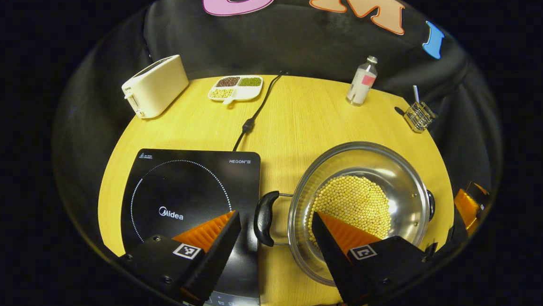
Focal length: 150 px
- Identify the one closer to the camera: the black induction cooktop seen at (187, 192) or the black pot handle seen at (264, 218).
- the black pot handle
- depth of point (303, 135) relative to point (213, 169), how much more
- 103 millimetres
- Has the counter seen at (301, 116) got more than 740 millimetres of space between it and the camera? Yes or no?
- no
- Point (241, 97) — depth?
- 387 millimetres
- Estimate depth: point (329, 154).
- 204 millimetres
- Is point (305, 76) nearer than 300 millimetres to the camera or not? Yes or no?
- no
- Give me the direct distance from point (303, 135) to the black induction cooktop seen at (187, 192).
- 261 millimetres
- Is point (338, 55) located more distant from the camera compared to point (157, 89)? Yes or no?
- yes
